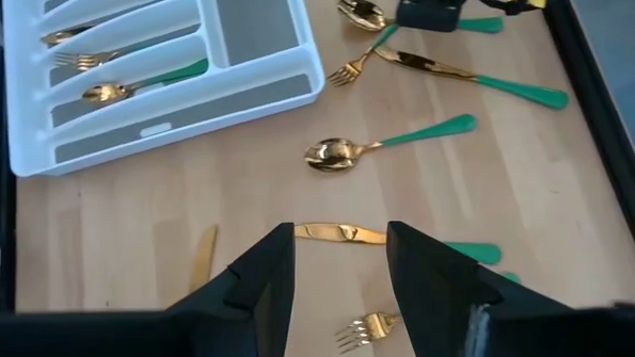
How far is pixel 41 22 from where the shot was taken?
47.0cm

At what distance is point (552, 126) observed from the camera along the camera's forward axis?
0.397 meters

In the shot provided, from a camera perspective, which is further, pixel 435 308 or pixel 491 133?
pixel 491 133

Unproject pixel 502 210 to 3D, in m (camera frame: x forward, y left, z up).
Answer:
(0.383, -0.202, -0.035)

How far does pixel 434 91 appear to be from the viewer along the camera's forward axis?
0.420 metres

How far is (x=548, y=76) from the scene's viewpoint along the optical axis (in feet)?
1.343

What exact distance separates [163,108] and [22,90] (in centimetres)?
18.4

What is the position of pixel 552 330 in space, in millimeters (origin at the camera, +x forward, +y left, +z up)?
(43, -29, -19)

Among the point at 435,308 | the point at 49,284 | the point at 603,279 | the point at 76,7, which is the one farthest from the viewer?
the point at 76,7

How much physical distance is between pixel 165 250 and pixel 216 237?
64 millimetres

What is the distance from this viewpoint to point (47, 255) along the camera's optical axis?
42.5cm

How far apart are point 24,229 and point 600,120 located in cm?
70.1

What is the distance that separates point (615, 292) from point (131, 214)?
0.542 m

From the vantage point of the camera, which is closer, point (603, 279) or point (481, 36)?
point (603, 279)

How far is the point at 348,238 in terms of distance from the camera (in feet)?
1.286

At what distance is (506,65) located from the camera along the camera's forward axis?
41.7 centimetres

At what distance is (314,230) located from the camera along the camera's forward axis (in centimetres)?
39.8

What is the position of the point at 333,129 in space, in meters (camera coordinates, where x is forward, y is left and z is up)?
(0.423, -0.019, 0.059)

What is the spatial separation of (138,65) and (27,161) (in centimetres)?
17.7

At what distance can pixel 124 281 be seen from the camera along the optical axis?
1.338 feet

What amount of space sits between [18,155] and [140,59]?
0.604 feet

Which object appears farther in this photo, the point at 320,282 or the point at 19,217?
the point at 19,217

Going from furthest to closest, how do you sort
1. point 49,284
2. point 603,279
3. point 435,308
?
point 49,284
point 603,279
point 435,308
